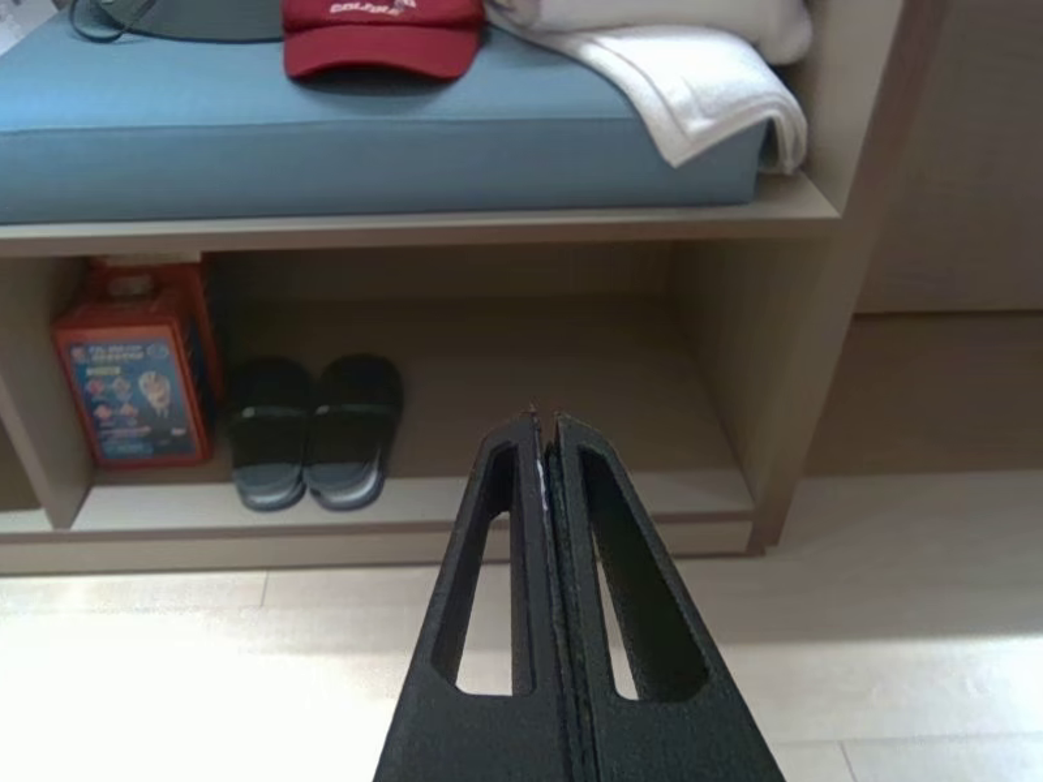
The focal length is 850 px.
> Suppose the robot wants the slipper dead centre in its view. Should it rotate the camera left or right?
Left
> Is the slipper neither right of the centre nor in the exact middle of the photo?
Yes
